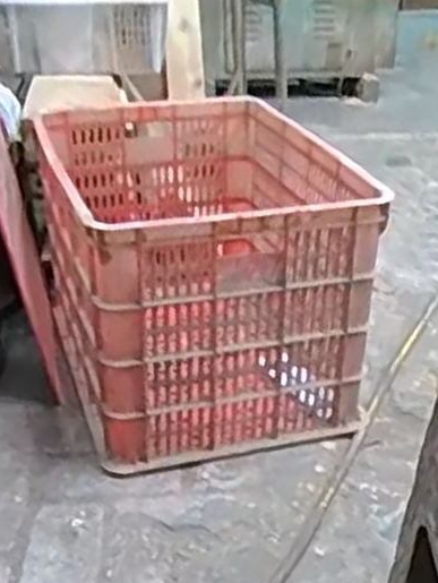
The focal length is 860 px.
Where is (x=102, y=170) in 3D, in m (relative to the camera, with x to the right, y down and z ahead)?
(-0.226, -0.233, 1.696)

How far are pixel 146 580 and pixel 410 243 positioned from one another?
4.022 ft

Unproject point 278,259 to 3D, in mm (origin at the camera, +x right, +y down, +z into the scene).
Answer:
(81, -42, 1152)

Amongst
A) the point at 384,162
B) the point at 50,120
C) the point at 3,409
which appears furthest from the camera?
the point at 384,162

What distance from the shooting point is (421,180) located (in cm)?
253.1

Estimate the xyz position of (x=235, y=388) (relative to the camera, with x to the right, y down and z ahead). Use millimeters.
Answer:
(25, 142, 1237)

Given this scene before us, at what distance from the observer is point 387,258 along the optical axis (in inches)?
75.59

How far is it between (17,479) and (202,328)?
1.149 ft

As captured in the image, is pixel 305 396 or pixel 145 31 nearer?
pixel 305 396

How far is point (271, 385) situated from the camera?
4.116 ft

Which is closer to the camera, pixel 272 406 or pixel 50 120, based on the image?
pixel 272 406

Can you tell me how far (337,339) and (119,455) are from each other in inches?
14.19

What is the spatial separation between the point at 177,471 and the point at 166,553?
0.567 ft

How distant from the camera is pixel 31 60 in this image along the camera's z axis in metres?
2.106

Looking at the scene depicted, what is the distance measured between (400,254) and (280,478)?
88.8 cm

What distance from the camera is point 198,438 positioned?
1.257m

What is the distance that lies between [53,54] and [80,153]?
52.7 cm

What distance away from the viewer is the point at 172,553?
1083 mm

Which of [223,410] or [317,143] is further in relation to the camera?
[317,143]

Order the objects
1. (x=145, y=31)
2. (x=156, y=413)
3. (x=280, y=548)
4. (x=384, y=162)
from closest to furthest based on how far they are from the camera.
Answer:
(x=280, y=548), (x=156, y=413), (x=145, y=31), (x=384, y=162)

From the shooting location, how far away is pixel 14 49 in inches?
80.85

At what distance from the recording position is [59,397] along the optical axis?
1.412 meters

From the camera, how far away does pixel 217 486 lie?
120.2 centimetres
